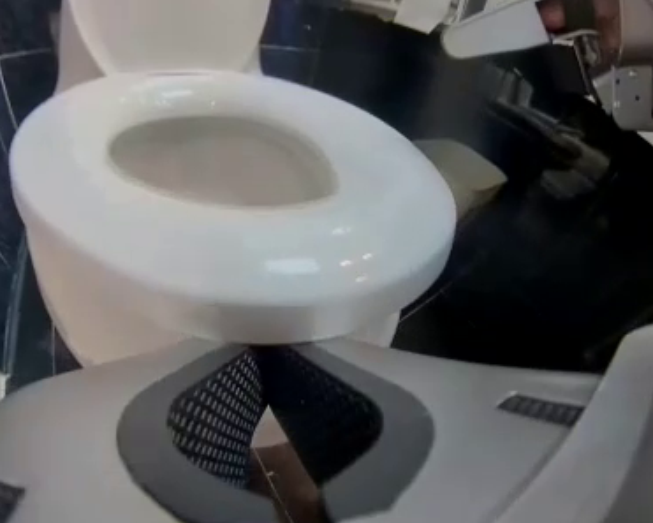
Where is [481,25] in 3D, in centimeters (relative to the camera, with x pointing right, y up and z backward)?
(10.9, 13.8, -12.2)

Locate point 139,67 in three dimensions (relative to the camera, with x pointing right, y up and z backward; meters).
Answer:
(-0.289, 0.298, -0.278)

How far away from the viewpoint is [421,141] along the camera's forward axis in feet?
2.17

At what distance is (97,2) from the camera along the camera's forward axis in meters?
0.17

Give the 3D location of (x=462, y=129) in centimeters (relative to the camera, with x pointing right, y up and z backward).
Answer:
(41.9, 36.4, -71.1)

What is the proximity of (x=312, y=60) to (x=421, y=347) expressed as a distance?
2.961 feet

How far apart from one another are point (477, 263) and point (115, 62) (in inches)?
40.77

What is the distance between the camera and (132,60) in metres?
0.26

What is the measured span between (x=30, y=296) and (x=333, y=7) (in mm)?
998

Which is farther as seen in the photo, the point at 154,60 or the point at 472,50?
the point at 154,60

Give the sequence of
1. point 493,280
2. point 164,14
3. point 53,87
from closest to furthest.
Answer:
point 164,14 < point 53,87 < point 493,280

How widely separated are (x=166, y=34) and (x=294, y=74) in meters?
0.53

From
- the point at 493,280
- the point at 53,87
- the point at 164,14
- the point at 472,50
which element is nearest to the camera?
the point at 472,50

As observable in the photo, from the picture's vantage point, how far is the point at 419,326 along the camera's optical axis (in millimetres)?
736

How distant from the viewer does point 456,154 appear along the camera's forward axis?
0.74 metres

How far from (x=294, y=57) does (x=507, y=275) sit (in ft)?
3.04

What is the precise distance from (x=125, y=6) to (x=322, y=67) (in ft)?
2.23

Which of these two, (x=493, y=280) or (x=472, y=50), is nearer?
(x=472, y=50)

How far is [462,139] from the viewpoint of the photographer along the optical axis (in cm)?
72.7

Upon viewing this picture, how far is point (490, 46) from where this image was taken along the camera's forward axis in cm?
12.8

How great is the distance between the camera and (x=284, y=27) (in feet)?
1.86

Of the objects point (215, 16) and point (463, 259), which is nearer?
point (215, 16)

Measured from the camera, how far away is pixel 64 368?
364 mm
